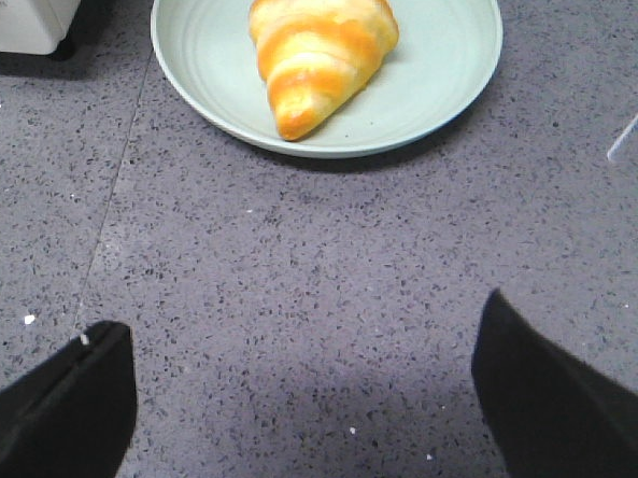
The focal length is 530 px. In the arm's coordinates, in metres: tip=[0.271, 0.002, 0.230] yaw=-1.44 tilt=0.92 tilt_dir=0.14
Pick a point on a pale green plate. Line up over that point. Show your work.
Pale green plate: at (439, 67)
Where the gripper would land: (307, 444)
Offset right in the picture ≈ 0.082 m
Offset up in the picture ≈ 0.198 m
Picture right, in the arm's axes = (cos(yaw), sin(yaw)) = (cos(-1.44), sin(-1.44)) = (0.130, -0.991)
Picture up, in the arm's axes = (-sin(yaw), cos(yaw)) = (0.991, 0.130)
Move = offset right · picture right + offset up · picture up = 0.082 · (0.130, -0.991) + 0.198 · (0.991, 0.130) = (0.207, -0.056) m
New position = tip + move = (0.271, 0.002) + (0.207, -0.056) = (0.478, -0.054) m
Distance to move = √(0.207² + (-0.056)²) = 0.214 m
Already lined up (within 0.02 m)? 0.214 ≥ 0.02, so no
